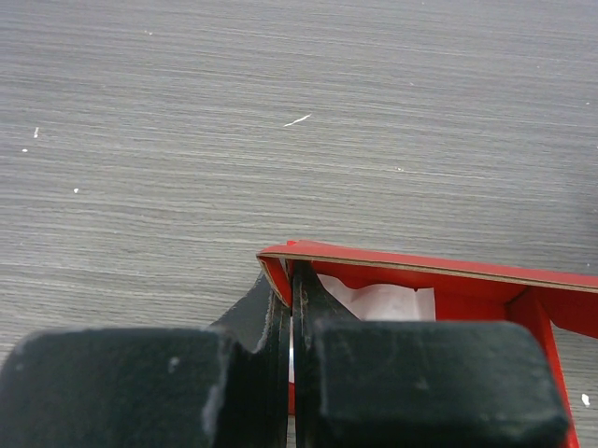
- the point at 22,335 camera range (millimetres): 177
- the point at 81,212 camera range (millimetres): 219
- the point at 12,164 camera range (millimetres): 237
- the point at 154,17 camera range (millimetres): 349
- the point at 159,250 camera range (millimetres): 209
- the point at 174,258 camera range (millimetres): 206
